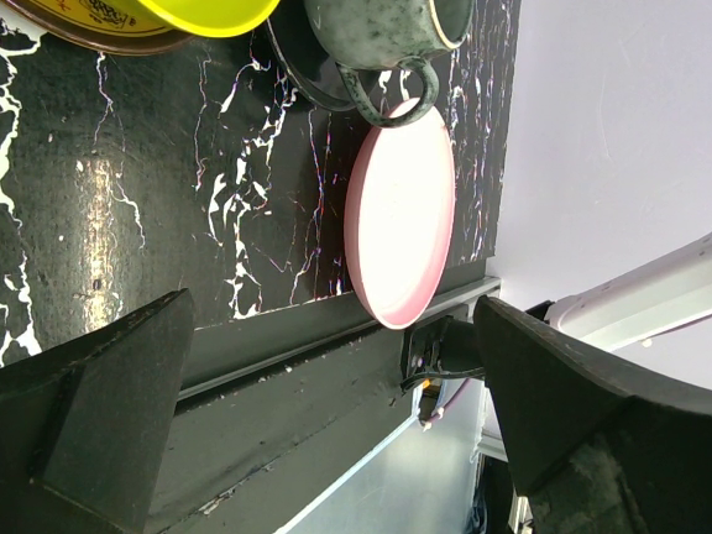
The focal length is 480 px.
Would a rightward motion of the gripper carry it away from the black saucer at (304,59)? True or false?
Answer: true
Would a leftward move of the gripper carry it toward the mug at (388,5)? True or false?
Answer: false
